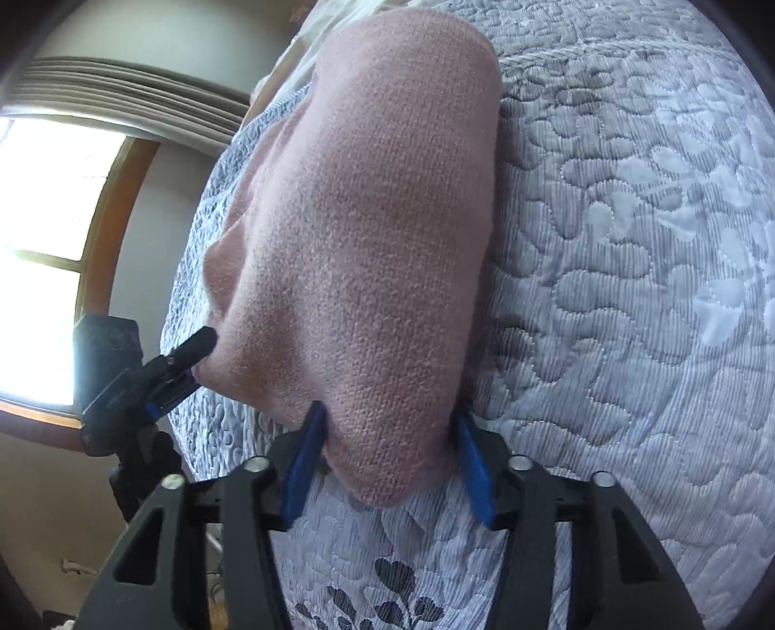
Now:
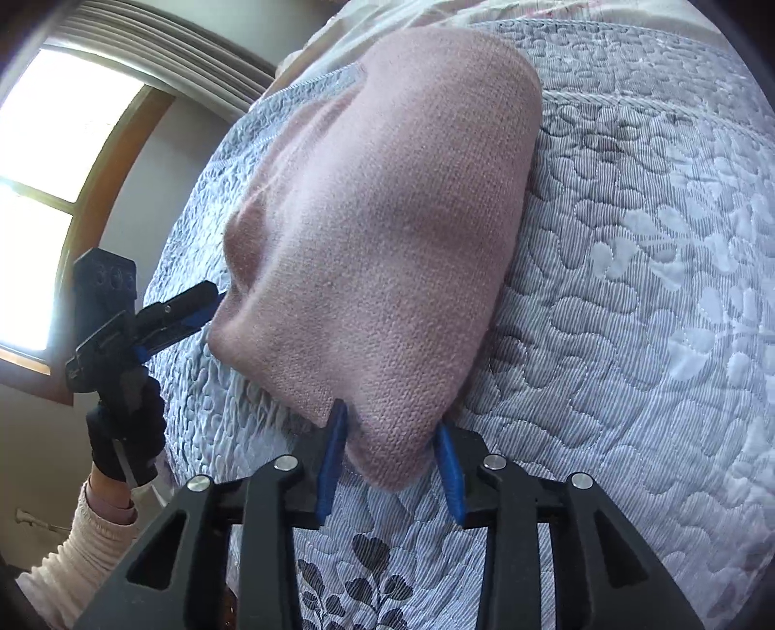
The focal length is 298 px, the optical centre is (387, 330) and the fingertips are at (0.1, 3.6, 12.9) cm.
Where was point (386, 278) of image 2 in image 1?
[340, 274]
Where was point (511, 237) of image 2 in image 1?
[484, 206]
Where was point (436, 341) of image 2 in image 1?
[407, 339]
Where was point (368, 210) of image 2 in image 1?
[312, 203]
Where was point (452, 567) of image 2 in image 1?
[481, 585]
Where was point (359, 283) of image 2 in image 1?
[314, 284]
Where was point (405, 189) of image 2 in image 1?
[346, 172]
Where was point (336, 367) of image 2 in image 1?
[314, 377]
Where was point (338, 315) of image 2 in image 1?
[304, 322]
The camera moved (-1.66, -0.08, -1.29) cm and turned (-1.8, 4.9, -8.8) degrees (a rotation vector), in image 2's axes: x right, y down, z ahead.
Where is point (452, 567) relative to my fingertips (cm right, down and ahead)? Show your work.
Same point in image 1: (481, 585)
Lens distortion: noticeable, but triangulation still works here
With the camera's turn undone = (481, 585) rotated by (1.8, -4.9, 8.8) degrees = (414, 574)
Shift in x = 414 - 452 = -38 px
Pixels from centre = 414 - 387 = 27 px
Depth = (focal length * move right - pixels from centre * move ahead) / shift = (298 * (-1.66) - 27 * (-1.29)) / (-38) = (-494.68 - (-34.83)) / (-38) = -459.85 / (-38) = 12.1 cm
Right of the camera ~ 3.5 cm
Down from the camera ~ 12.9 cm
From the fingertips = (right, down, depth) - fingertips = (3.5, 12.9, 12.1) - (0.1, 3.6, 12.9) = (3.4, 9.3, -0.8) cm
Between the fingers? no
